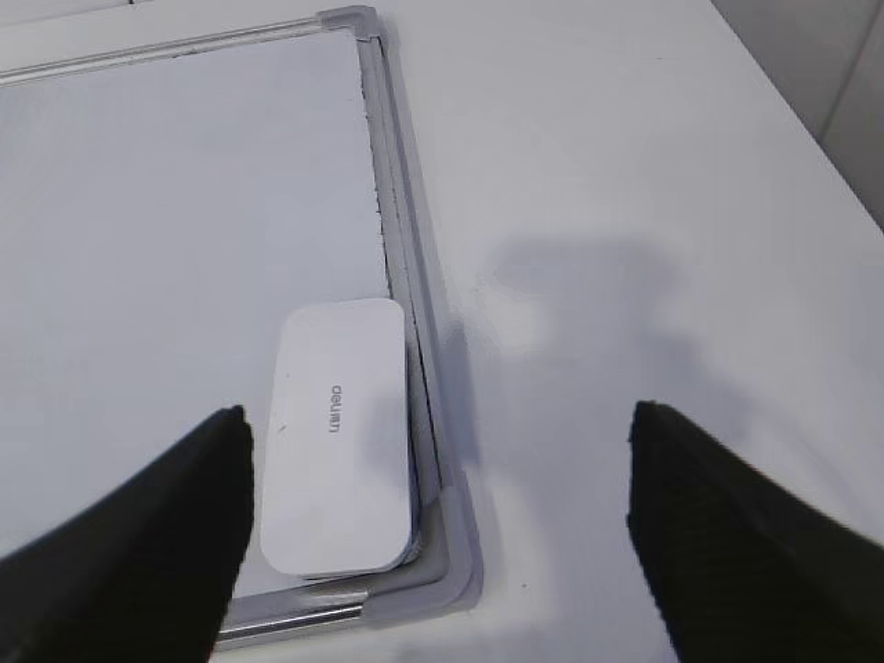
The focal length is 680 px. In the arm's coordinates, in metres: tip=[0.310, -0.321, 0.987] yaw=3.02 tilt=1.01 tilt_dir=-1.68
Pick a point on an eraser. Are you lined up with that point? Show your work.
Eraser: at (341, 435)
Spot straight below the gripper: (439, 612)
Gap right in the picture ≈ -0.041 m
Gap up in the picture ≈ 0.069 m
Picture right, in the arm's axes = (cos(yaw), sin(yaw)) = (cos(3.02), sin(3.02)) = (-0.993, 0.121)
Picture up, in the arm's axes = (-sin(yaw), cos(yaw)) = (-0.121, -0.993)
Move = gap right * picture right + gap up * picture up = -0.041 * (-0.993, 0.121) + 0.069 * (-0.121, -0.993) = (0.032, -0.073) m
Goal = tip + move = (0.310, -0.321) + (0.032, -0.073) = (0.342, -0.394) m
Length of the move = sqrt(0.032^2 + (-0.073)^2) = 0.080 m
Lined up (within 0.02 m)? 0.080 >= 0.02, so no
